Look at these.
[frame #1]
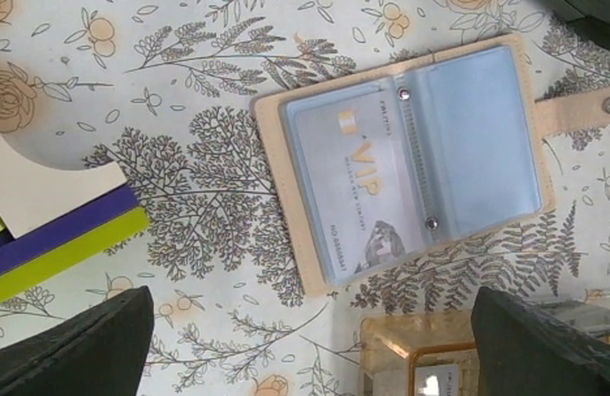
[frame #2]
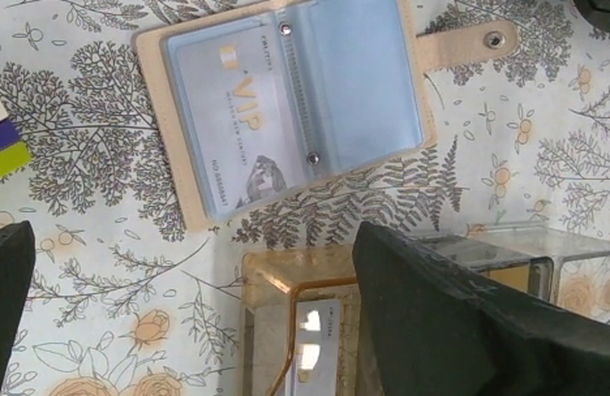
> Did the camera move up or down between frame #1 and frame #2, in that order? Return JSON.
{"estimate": "down"}
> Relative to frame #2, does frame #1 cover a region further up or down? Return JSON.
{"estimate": "up"}
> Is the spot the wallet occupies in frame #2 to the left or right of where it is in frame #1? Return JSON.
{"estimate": "left"}
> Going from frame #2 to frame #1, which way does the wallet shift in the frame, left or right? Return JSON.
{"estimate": "right"}
